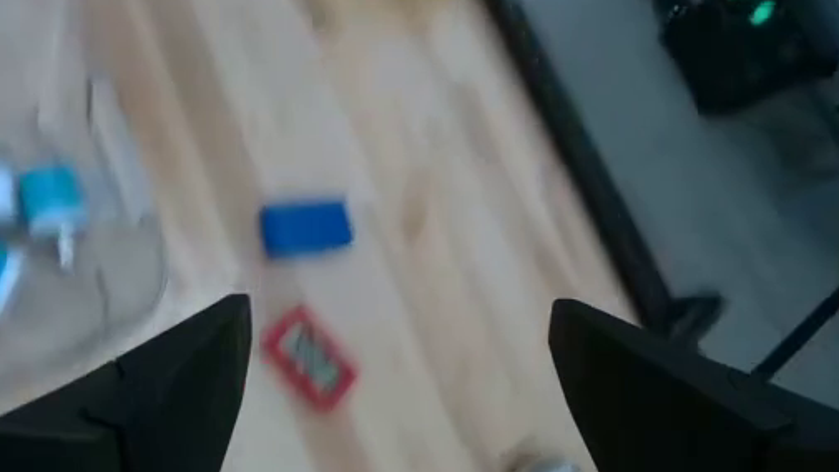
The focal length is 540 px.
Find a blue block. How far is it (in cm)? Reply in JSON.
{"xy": [306, 226], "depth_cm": 36.9}
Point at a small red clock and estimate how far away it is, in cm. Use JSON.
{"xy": [303, 349], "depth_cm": 34.3}
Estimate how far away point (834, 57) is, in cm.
244.6
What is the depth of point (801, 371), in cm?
231.6
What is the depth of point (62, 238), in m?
0.294
